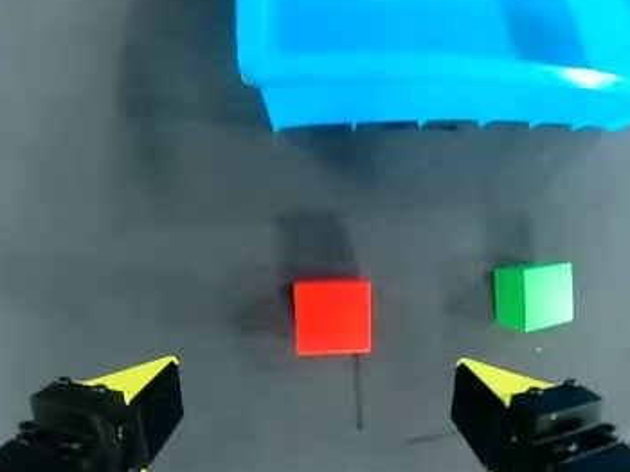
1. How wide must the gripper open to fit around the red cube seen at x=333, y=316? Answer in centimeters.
Best guess: 3.1 centimeters.
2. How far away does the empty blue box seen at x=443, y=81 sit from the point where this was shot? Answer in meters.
Maybe 0.121 meters.
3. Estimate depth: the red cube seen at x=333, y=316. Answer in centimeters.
Approximately 14.5 centimeters.
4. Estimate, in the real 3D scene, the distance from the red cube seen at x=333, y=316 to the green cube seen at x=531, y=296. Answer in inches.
Straight line: 3.5 inches.
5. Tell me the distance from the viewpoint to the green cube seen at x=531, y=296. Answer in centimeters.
The camera is 14.7 centimeters from the green cube seen at x=531, y=296.
